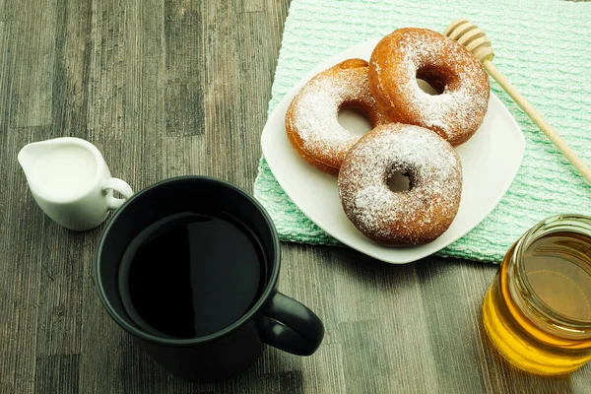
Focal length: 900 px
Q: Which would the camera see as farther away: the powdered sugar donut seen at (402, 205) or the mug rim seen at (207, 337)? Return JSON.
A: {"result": "powdered sugar donut"}
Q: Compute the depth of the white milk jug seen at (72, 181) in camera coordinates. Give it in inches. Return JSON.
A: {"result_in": 22.4}
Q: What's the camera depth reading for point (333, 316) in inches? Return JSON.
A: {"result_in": 22.7}
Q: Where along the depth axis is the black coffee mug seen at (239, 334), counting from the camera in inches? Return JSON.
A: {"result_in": 18.5}
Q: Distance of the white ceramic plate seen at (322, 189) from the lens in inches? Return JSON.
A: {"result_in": 23.6}
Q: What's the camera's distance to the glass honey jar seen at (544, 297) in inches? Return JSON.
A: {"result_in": 21.3}
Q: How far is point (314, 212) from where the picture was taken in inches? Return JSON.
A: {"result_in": 23.1}
